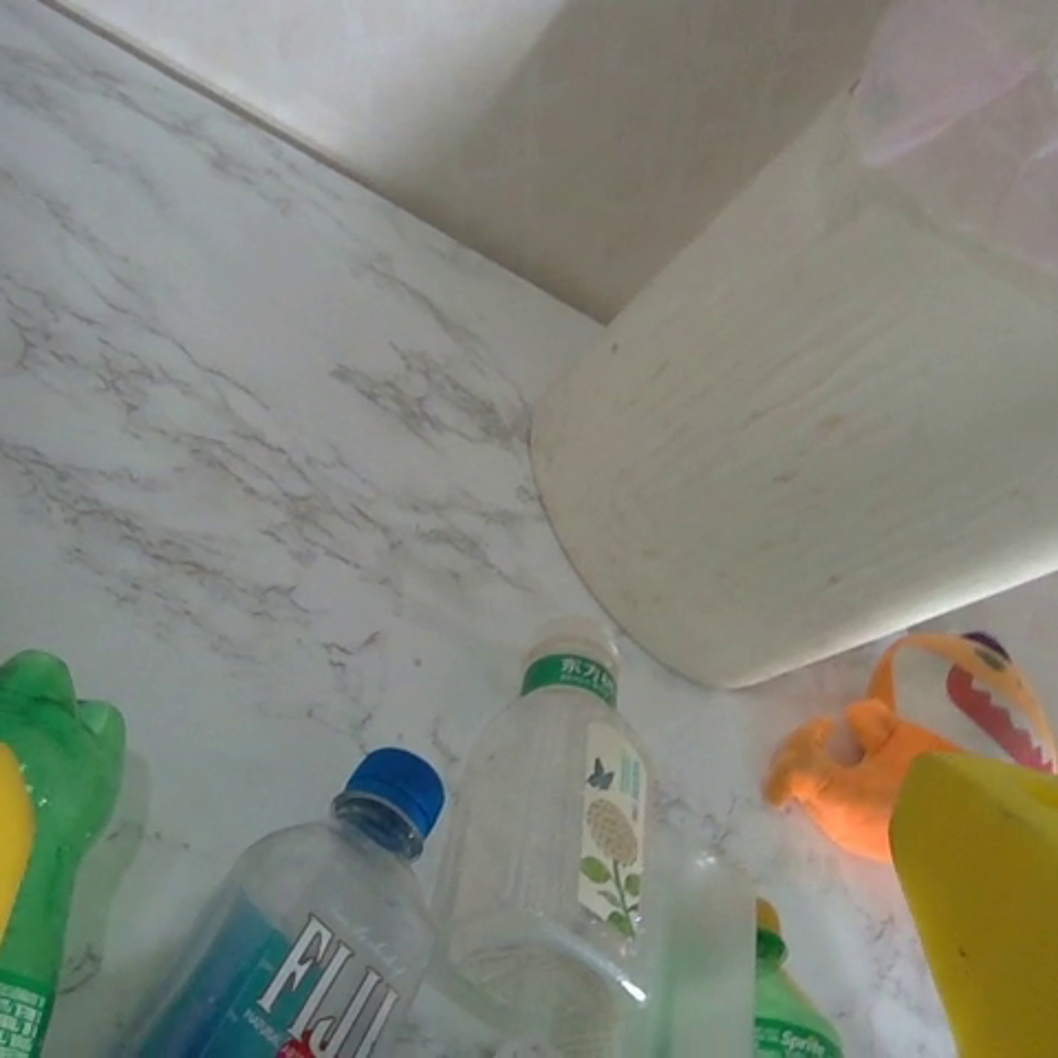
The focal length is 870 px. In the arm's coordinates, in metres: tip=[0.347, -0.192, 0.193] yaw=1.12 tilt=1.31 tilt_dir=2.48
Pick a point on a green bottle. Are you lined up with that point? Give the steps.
Green bottle: pixel (76, 776)
Spot straight below the gripper: (53, 1001)
Offset right in the picture ≈ -0.010 m, after correcting for the viewing angle (in raw pixels, the point is right of the landing spot)
Offset up in the picture ≈ 0.045 m
Picture right, in the arm's axes = (cos(yaw), sin(yaw)) = (cos(1.12), sin(1.12)) = (0.436, 0.900)
Picture up, in the arm's axes = (-sin(yaw), cos(yaw)) = (-0.900, 0.436)
Move = offset right * picture right + offset up * picture up = -0.010 * (0.436, 0.900) + 0.045 * (-0.900, 0.436) = (-0.045, 0.011) m
Goal = tip + move = (0.347, -0.192) + (-0.045, 0.011) = (0.302, -0.181) m
Length of the move = sqrt((-0.045)^2 + 0.011^2) = 0.046 m
Lined up (within 0.02 m)? 0.046 >= 0.02, so no
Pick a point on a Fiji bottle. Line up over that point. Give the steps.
Fiji bottle: pixel (300, 926)
Spot straight below the gripper: (53, 1001)
Offset right in the picture ≈ 0.051 m
Offset up in the picture ≈ 0.023 m
Picture right, in the arm's axes = (cos(yaw), sin(yaw)) = (cos(1.12), sin(1.12)) = (0.436, 0.900)
Picture up, in the arm's axes = (-sin(yaw), cos(yaw)) = (-0.900, 0.436)
Move = offset right * picture right + offset up * picture up = 0.051 * (0.436, 0.900) + 0.023 * (-0.900, 0.436) = (0.002, 0.056) m
Goal = tip + move = (0.347, -0.192) + (0.002, 0.056) = (0.349, -0.136) m
Length of the move = sqrt(0.002^2 + 0.056^2) = 0.056 m
Lined up already (within 0.02 m)? 0.056 >= 0.02, so no
